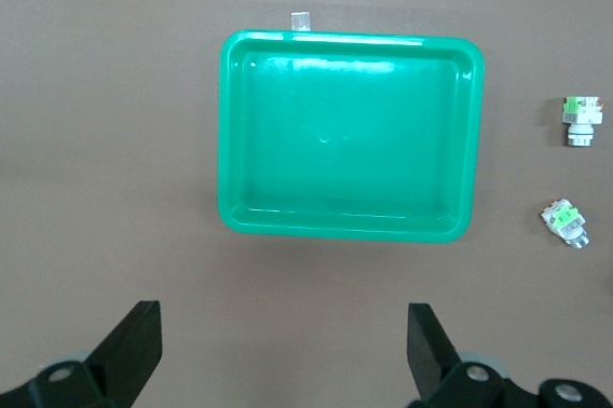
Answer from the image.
**Forward gap along the approach axis between gripper tips and the green tray near (x=340, y=41)?**
approximately 37.1 cm

**what's the in-plane offset to the green tray near (x=340, y=41) from the tool tip's line**
right by 4.5 cm, up by 16.9 cm

